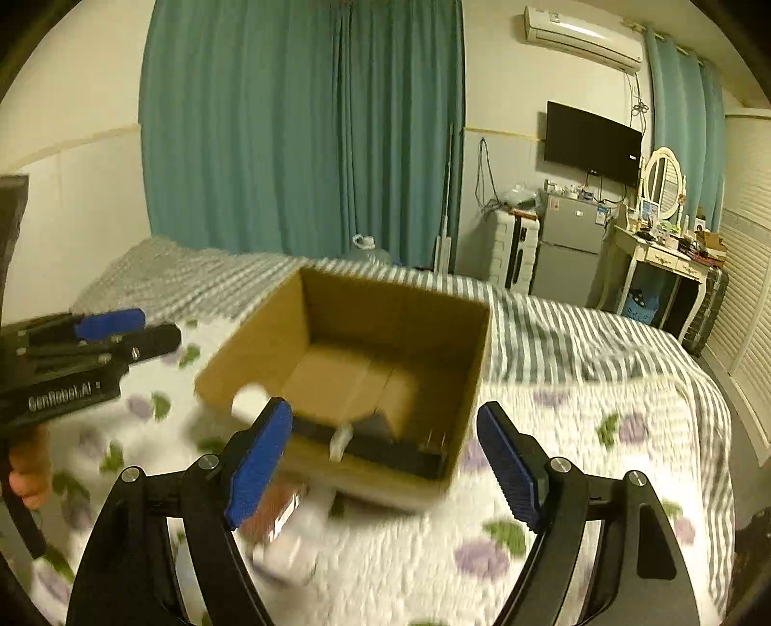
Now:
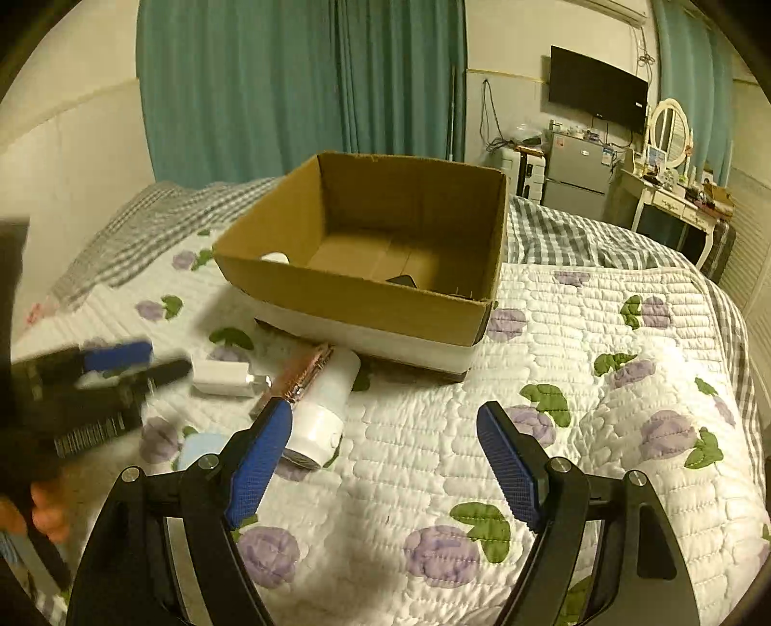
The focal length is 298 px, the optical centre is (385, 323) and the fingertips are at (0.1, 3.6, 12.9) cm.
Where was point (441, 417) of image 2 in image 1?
[406, 549]
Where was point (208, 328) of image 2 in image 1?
[196, 437]
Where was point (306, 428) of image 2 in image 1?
[285, 556]
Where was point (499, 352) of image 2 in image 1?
[468, 485]
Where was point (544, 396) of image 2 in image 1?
[504, 528]
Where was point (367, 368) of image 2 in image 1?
[342, 497]
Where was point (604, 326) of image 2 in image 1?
[577, 448]
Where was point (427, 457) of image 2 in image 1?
[391, 583]
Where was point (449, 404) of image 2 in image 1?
[415, 537]
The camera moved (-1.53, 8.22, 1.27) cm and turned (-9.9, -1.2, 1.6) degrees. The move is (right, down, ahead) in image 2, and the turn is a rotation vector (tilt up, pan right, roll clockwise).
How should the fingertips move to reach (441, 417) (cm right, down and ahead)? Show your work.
Same point in image 1: (406, 549)
Lens distortion: too large to triangulate
Depth by eye ~ 21.3 cm
Right of the camera ~ 4.2 cm
Down from the camera ~ 7.0 cm
Offset = (right, down, depth) - fingertips = (4.2, 7.0, 21.3) - (0.1, 3.6, 12.9) = (4.1, 3.4, 8.4) cm
Between the fingers? no
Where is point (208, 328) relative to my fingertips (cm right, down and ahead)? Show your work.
Same point in image 1: (196, 437)
Lens distortion: too large to triangulate
Depth by eye ~ 28.5 cm
Right of the camera ~ -19.3 cm
Down from the camera ~ 0.6 cm
Offset = (right, down, depth) - fingertips = (-19.3, 0.6, 28.5) - (0.1, 3.6, 12.9) = (-19.4, -3.0, 15.6) cm
Between the fingers? no
